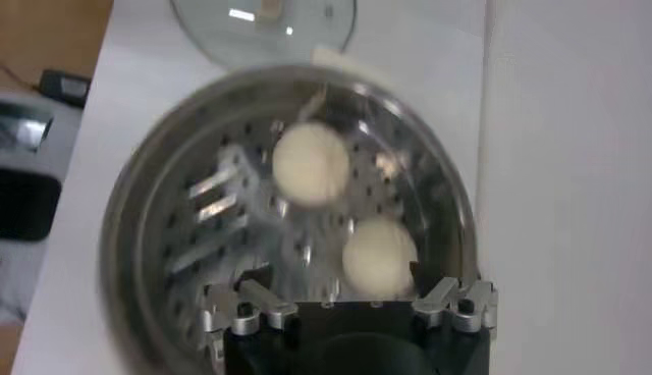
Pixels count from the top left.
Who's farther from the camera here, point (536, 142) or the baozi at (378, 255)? Point (536, 142) is farther.
